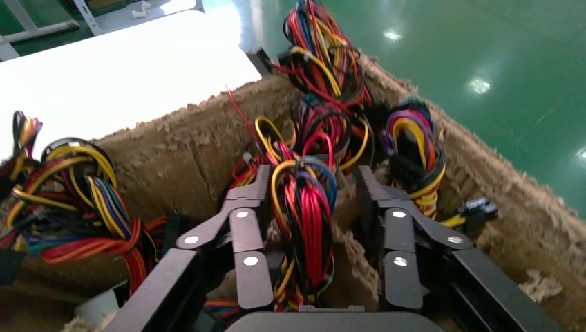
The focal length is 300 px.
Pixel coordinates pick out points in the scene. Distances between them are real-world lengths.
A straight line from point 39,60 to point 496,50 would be 78.6 in long.
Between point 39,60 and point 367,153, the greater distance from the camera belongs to point 39,60.
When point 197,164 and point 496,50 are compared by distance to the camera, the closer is point 197,164.
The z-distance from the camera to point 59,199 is 6.4 in.
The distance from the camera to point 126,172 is 7.9 in.
